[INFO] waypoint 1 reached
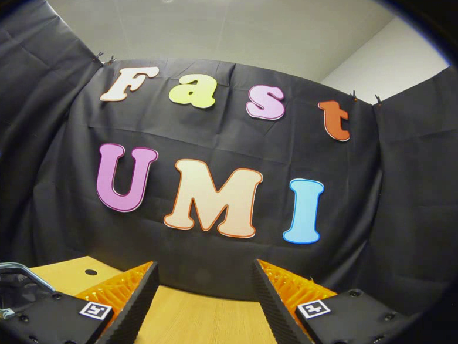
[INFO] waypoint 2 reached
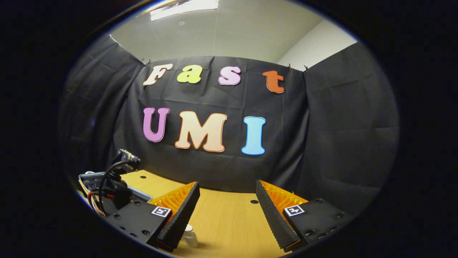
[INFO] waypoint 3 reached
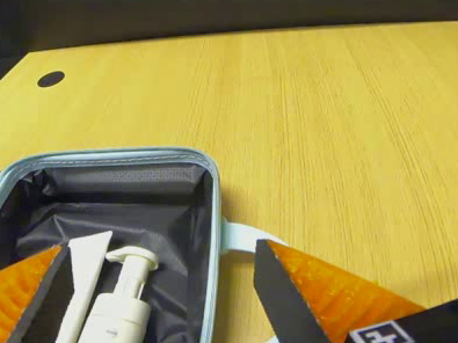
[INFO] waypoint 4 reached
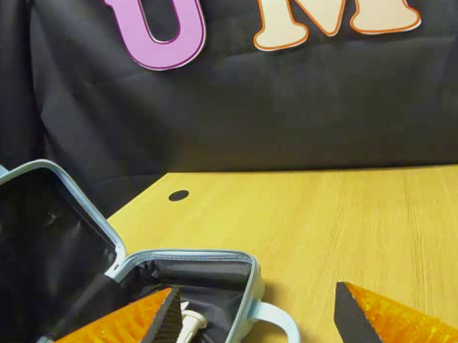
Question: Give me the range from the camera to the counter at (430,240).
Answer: The depth is 43.3 cm.

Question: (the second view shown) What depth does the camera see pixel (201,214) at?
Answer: 43.5 cm.

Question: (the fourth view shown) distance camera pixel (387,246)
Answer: Depth: 45.5 cm.

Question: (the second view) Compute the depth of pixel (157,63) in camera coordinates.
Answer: Close to 94.1 cm.

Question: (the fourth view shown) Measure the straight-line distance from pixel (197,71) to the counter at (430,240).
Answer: Somewhere around 65.2 cm.

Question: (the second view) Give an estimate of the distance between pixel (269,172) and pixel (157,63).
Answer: approx 174.8 cm

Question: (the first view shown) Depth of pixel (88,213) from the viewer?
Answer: The camera is 65.2 cm from pixel (88,213).

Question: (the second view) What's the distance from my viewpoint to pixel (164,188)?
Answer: That's 60.1 cm.

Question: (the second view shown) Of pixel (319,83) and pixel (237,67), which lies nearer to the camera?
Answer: Pixel (319,83) is closer to the camera.

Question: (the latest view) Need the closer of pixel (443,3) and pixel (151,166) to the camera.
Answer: Pixel (443,3) is nearer the lens.

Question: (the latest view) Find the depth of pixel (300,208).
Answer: Maybe 62.2 cm.

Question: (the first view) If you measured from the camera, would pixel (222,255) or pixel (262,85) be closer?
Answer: Closer: pixel (222,255)

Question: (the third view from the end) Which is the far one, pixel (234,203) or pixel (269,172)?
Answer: Pixel (269,172) is the more distant one.

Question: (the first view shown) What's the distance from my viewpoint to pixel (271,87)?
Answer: Estimated at 94.0 cm.

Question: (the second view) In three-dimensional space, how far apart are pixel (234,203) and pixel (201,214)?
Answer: I'd say 25.4 cm.

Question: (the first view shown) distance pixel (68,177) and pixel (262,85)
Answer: About 115.6 cm apart.

